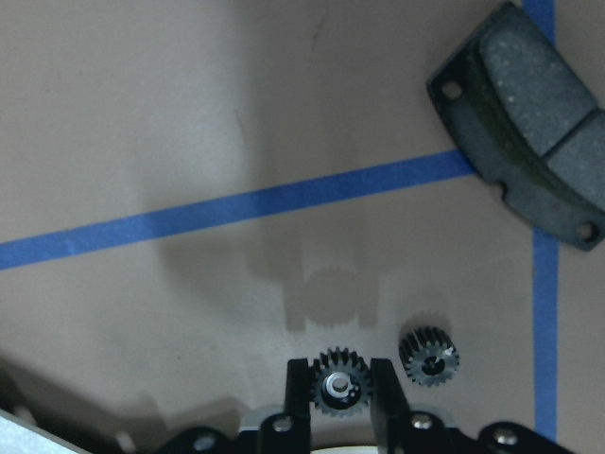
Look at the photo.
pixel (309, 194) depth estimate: 15.6 centimetres
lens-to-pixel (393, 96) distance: 14.6 centimetres
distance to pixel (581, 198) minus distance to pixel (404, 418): 3.4 centimetres
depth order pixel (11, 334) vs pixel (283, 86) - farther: pixel (11, 334)
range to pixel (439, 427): 11.1 centimetres
